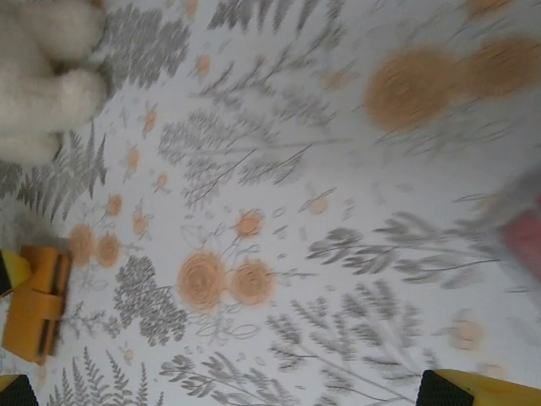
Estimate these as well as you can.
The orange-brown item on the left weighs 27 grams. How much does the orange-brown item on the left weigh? It weighs 27 grams.
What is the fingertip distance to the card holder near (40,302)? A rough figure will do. approx. 31 centimeters
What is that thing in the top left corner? A fluffy, cream-coloured stuffed toy
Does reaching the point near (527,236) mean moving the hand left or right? right
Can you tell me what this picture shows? A white surface printed with grey leaves and orange flowers, with part of a fluffy cream-coloured toy, an orange-brown strapped item and a blurry reddish object around its edges.
